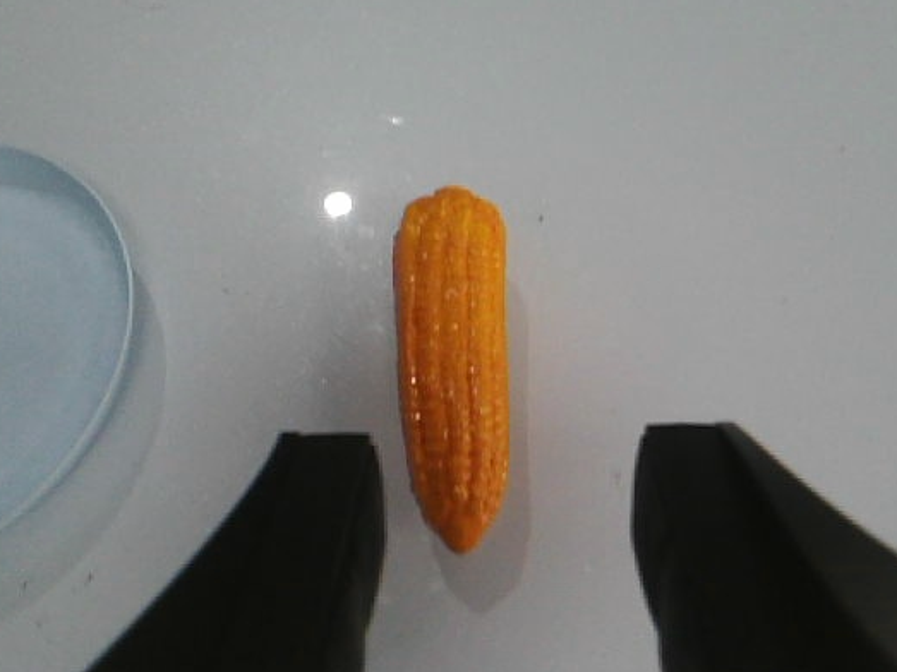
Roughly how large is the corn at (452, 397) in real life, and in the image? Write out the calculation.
Physical span ~ 13.9 cm
Opposite edges: (448, 187), (456, 550)
Apparent span = sqrt((456 - 448)**2 + (550 - 187)**2) = 363 px
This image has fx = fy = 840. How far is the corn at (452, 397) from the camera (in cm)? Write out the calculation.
Depth = focal length * physical span / apparent span = 840 * 13.9 / 363 = 32.2 cm
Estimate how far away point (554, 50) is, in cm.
42.3
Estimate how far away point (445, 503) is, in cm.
29.3
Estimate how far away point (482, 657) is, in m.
0.300
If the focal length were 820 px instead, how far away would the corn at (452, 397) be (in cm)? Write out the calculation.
Depth = focal length * physical span / apparent span = 820 * 13.9 / 363 = 31.4 cm
